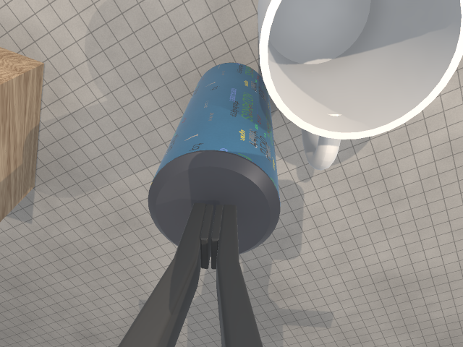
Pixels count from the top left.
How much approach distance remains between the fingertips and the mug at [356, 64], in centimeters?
10.4cm.
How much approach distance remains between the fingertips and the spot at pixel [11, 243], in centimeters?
13.8cm.
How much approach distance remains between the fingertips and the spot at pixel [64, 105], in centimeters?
14.0cm.
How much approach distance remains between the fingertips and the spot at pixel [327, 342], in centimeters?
13.6cm.
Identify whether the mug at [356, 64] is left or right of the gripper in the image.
Right.
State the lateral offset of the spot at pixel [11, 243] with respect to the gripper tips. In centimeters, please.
Left: 22.0cm.
